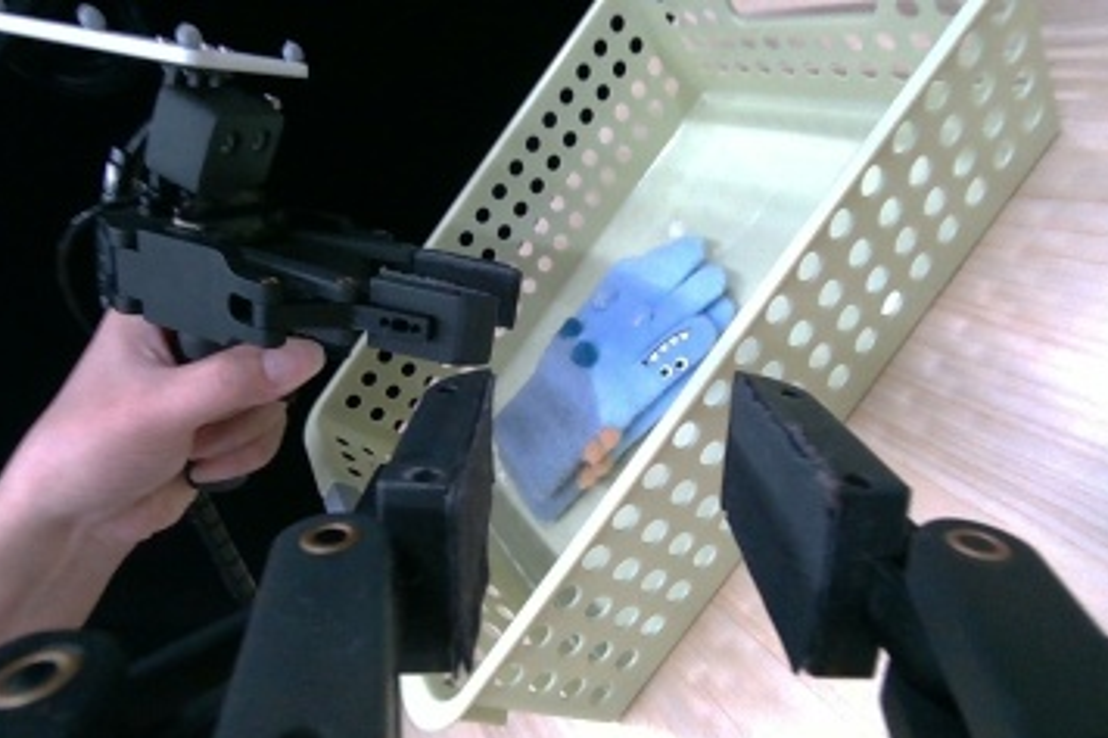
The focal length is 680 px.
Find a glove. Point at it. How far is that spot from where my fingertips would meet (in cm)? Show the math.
Where the fingertips would meet: at (597, 413), depth ~ 11.2 cm
Glove: at (630, 347), depth ~ 29.9 cm
Ahead = object depth - fingertip depth = 29.9 - 11.2 = 18.7 cm
Right of the fingertips ~ 2.9 cm
Down from the fingertips ~ -1.8 cm
Total distance = sqrt(ahead**2 + right**2 + down**2) = sqrt(18.7**2 + 2.9**2 + (-1.8)**2) = 19.0 cm
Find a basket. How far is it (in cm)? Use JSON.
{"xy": [832, 132], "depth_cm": 30.3}
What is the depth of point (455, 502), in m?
0.073
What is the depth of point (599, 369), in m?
0.301
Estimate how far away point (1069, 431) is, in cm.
19.2
